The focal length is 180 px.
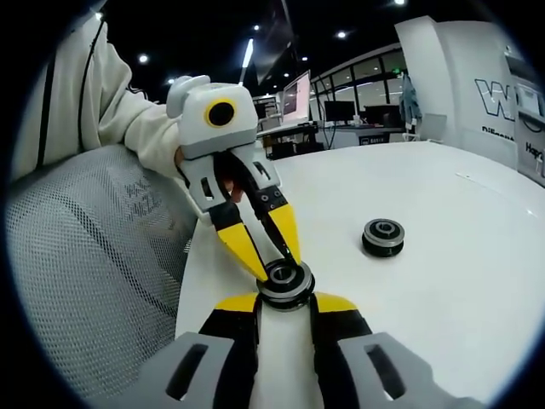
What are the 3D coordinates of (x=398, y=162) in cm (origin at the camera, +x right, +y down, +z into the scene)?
(32.3, -12.8, 40.4)

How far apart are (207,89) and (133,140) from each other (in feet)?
0.645

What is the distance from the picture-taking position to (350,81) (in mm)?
3403

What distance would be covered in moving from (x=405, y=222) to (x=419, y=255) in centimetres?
5.8

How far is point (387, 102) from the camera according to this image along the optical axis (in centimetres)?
275.4

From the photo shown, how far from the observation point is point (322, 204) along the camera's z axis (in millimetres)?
258

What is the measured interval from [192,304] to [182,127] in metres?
0.152

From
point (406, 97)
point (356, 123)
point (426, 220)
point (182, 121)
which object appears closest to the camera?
point (182, 121)

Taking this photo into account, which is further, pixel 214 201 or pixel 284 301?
pixel 214 201

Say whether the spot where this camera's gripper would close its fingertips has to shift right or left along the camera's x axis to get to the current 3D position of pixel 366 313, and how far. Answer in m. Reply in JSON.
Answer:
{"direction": "right", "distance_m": 0.055}

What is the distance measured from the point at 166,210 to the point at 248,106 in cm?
19.7

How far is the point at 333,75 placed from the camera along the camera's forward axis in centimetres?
379.5

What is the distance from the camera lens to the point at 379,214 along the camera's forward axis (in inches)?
8.09

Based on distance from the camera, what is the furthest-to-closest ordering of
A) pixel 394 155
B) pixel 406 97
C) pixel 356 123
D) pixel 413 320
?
pixel 356 123 → pixel 406 97 → pixel 394 155 → pixel 413 320

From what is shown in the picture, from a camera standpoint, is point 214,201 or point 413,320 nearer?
point 413,320

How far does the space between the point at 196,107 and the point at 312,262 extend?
0.548ft

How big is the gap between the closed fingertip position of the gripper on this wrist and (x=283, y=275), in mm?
14

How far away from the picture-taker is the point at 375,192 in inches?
10.41

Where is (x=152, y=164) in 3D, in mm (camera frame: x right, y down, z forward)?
(-192, -67, 213)

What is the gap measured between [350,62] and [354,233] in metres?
4.602

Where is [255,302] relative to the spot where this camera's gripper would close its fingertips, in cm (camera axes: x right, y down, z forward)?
(-1.9, -0.7, -3.0)

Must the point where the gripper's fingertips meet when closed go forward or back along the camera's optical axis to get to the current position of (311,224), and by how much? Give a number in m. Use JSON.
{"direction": "forward", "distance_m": 0.089}

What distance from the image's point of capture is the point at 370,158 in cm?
46.5

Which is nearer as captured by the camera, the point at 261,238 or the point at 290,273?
the point at 290,273

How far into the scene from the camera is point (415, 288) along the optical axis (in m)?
0.101

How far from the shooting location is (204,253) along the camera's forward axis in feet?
0.643

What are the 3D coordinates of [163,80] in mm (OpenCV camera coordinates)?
(-2555, -2816, 2543)
